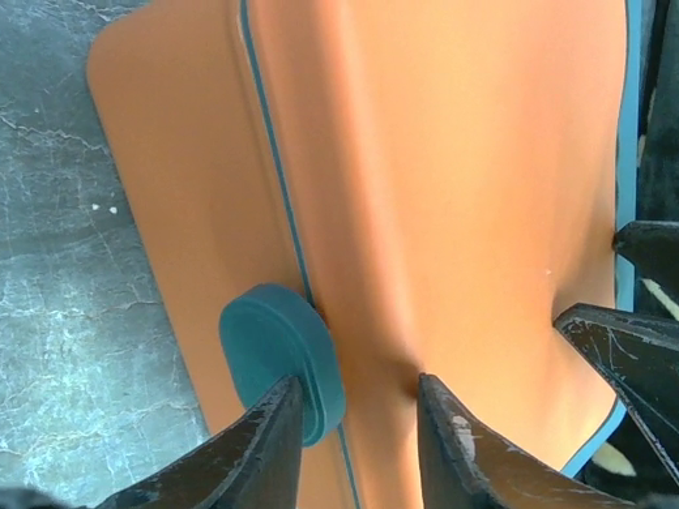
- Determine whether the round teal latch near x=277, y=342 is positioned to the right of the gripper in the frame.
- No
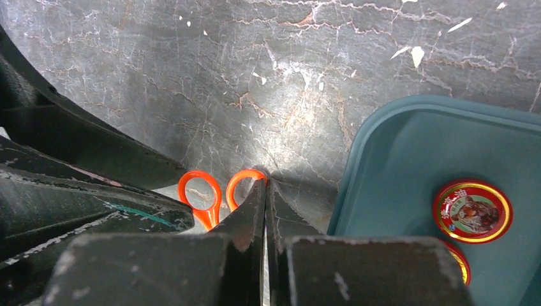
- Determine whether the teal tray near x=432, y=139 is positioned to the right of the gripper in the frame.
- Yes
